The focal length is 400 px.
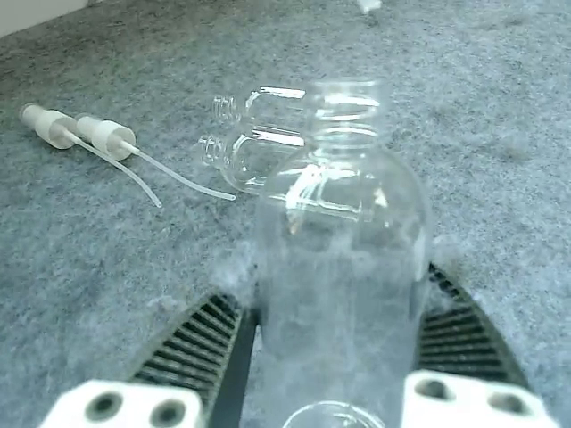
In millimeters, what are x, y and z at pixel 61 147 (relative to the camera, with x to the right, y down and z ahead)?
(-152, -45, 274)

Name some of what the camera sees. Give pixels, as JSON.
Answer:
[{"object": "bottle", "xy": [339, 268]}]

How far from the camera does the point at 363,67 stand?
13.20 inches

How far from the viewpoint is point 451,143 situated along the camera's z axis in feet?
0.903

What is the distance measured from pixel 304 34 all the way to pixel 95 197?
0.238m

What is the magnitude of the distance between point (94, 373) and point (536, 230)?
0.242 metres

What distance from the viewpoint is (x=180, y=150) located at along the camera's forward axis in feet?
0.906

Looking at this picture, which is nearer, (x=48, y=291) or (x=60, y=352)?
(x=60, y=352)

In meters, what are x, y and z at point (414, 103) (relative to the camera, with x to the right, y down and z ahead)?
(0.097, -0.082, 0.302)

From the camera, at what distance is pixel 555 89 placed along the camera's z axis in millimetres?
311

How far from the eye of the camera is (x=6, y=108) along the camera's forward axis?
309mm

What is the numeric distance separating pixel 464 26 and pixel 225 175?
0.277 metres

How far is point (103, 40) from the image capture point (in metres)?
0.369

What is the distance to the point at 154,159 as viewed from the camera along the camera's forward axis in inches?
10.67

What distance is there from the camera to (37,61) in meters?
0.350

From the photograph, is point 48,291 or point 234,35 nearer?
point 48,291

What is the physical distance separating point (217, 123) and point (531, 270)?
0.715 ft

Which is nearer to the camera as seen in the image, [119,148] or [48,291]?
[48,291]
